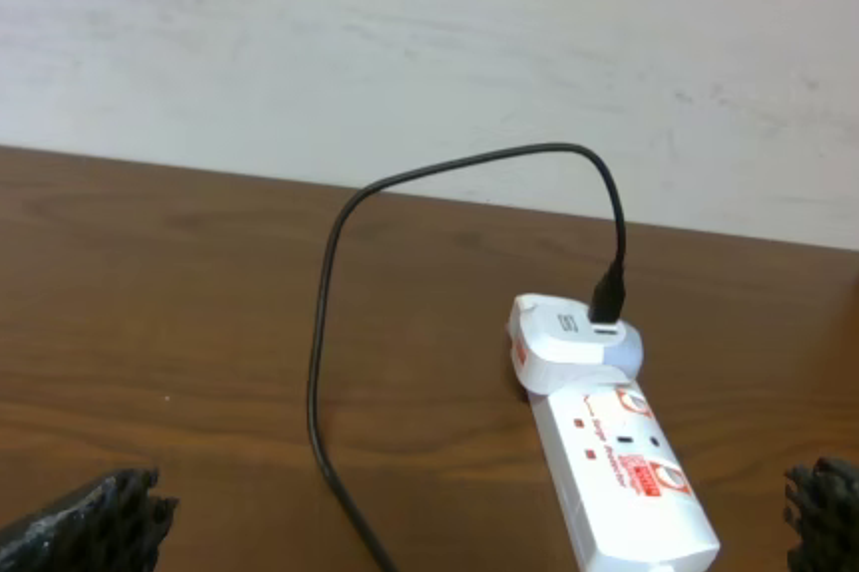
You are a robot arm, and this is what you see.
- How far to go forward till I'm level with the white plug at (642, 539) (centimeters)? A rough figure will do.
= 13
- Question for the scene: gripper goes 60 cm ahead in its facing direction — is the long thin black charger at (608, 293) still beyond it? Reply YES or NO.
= NO
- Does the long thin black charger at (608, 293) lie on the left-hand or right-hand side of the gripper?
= right
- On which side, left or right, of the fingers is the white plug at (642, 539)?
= right
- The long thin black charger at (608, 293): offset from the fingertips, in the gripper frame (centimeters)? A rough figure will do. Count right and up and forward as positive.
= (8, -8, 25)
